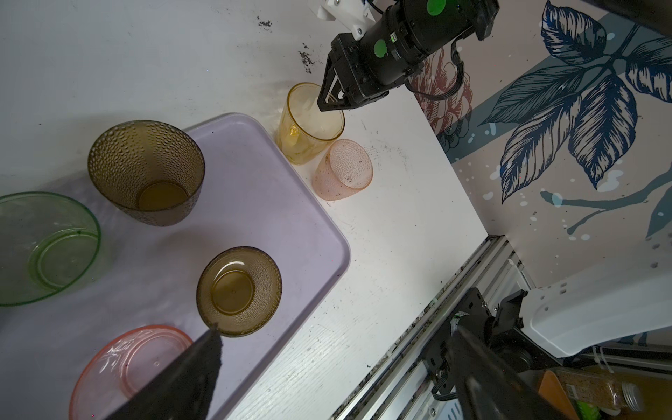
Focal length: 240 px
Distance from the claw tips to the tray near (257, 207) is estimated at 25.8 centimeters.
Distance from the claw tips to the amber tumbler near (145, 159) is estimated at 25.9 centimeters.
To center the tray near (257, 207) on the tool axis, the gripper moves 10.2 centimeters left and 6.2 centimeters down.
